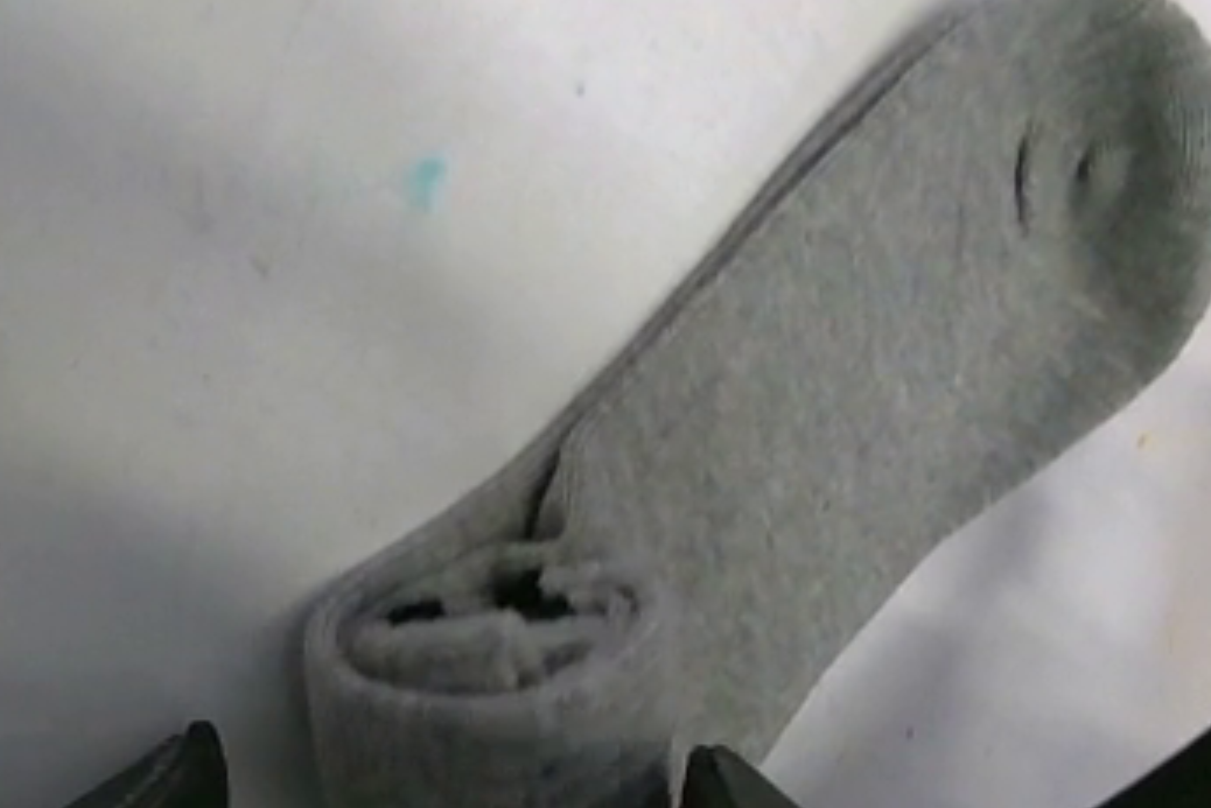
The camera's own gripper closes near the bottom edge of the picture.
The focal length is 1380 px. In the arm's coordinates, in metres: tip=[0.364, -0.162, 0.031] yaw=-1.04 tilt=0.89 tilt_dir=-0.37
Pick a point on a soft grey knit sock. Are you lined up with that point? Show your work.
Soft grey knit sock: at (978, 257)
Going straight down, the gripper lands at: (448, 769)
Offset right in the picture ≈ 0.121 m
Offset up in the picture ≈ 0.044 m
Picture right, in the arm's axes = (cos(yaw), sin(yaw)) = (cos(-1.04), sin(-1.04)) = (0.506, -0.862)
Picture up, in the arm's axes = (-sin(yaw), cos(yaw)) = (0.862, 0.506)
Move = offset right × picture right + offset up × picture up = 0.121 × (0.506, -0.862) + 0.044 × (0.862, 0.506) = (0.099, -0.082) m
Goal = tip + move = (0.364, -0.162) + (0.099, -0.082) = (0.463, -0.244) m
Length of the move = √(0.099² + (-0.082)²) = 0.129 m
Lined up (within 0.02 m)? 0.129 ≥ 0.02, so no
